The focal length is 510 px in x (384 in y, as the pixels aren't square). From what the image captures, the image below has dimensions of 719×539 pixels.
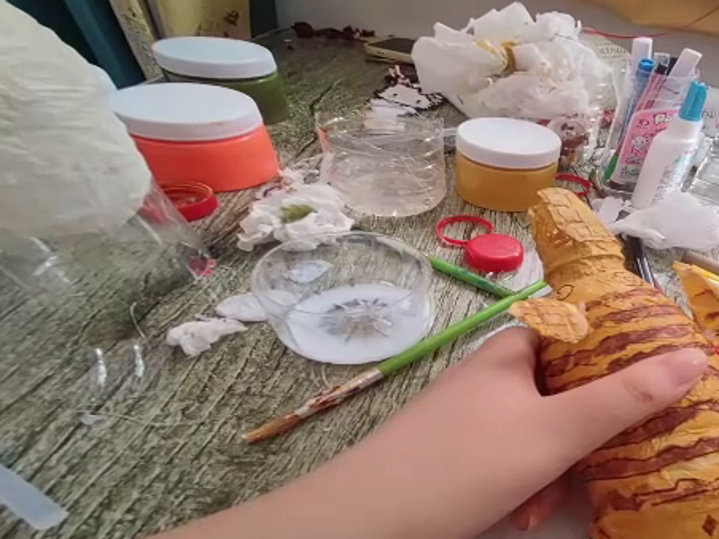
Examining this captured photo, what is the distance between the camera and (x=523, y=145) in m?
0.309

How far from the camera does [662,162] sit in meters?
0.283

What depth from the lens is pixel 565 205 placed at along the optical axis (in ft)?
0.614

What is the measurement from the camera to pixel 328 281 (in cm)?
29.1

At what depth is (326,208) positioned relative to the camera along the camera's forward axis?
300mm

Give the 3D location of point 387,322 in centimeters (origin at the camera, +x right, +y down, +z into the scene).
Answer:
(1.2, 3.2, 25.5)

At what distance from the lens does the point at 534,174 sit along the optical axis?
31.9cm

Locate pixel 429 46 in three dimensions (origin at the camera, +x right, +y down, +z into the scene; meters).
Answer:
(0.045, -0.200, 0.369)

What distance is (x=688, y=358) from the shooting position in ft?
0.409

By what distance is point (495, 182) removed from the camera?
324 mm

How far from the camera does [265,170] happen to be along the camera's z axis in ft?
1.216

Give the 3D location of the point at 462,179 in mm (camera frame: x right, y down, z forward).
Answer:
(60, -77, 337)

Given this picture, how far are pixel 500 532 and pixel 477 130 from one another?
0.278 metres
